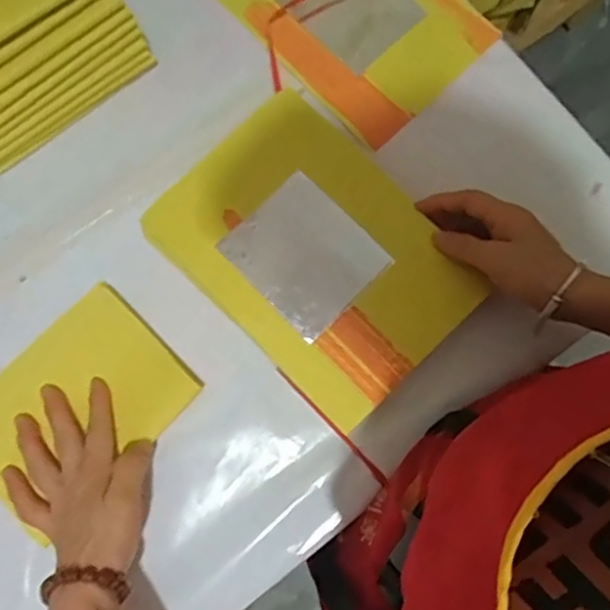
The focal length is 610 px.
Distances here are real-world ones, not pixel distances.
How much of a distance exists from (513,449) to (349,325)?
19.4 cm

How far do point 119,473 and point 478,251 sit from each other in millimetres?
291

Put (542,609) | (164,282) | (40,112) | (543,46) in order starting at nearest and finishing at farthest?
(542,609) → (40,112) → (164,282) → (543,46)

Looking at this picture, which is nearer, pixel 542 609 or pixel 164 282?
pixel 542 609

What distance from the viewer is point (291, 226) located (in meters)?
0.460

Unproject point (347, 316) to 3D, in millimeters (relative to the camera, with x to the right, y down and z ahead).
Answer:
(32, 8, 449)

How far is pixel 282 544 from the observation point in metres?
0.449

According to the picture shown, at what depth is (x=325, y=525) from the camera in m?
0.451

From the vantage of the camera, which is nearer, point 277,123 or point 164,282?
point 277,123

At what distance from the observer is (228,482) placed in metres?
0.461

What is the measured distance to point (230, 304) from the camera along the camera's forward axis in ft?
1.491

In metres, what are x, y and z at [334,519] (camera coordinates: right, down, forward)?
(0.022, 0.160, 0.452)

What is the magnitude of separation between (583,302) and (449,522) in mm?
209

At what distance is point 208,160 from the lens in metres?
0.481

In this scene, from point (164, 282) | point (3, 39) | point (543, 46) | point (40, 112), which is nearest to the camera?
point (3, 39)

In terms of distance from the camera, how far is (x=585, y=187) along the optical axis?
0.505m

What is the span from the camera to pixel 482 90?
499mm

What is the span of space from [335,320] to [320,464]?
11.0 centimetres

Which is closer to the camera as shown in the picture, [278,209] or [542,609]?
[542,609]

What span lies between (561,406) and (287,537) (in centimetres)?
25.4

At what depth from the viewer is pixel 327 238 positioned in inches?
18.10

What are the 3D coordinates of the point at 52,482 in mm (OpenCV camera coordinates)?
(-180, 126, 432)

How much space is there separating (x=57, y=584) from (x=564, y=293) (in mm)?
376
